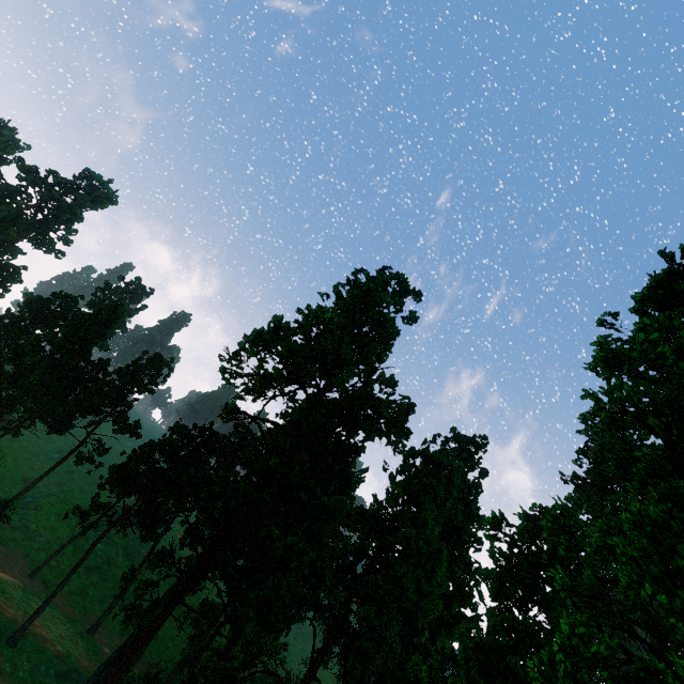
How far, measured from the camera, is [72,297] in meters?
60.8

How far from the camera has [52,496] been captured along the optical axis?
60.2 metres

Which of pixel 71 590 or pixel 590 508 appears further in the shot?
pixel 71 590

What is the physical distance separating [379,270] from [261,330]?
79.1 feet

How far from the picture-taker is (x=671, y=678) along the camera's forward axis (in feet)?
16.8

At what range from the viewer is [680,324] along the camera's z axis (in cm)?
1342

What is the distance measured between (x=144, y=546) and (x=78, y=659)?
109 ft

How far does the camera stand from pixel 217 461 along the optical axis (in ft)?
177

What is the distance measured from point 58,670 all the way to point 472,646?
39.6 meters

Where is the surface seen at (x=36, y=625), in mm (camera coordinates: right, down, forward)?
(-30056, 27950, 33688)

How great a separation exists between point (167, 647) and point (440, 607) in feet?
166

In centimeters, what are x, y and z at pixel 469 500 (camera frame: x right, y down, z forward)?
(1463, 1819, 3919)

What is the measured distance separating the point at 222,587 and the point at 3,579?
49735 mm

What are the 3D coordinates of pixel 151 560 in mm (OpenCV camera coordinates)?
(-12228, 14009, 21922)

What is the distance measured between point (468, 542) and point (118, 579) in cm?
5385

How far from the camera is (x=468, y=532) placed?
3769 centimetres

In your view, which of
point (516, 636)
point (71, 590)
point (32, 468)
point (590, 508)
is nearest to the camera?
point (516, 636)

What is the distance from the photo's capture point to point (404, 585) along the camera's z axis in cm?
1859

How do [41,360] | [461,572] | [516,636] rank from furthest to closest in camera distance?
[41,360] → [461,572] → [516,636]

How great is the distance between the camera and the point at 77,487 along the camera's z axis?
67.4 m

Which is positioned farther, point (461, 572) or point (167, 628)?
point (167, 628)

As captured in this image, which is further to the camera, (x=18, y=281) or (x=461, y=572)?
(x=18, y=281)

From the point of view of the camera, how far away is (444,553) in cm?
2238
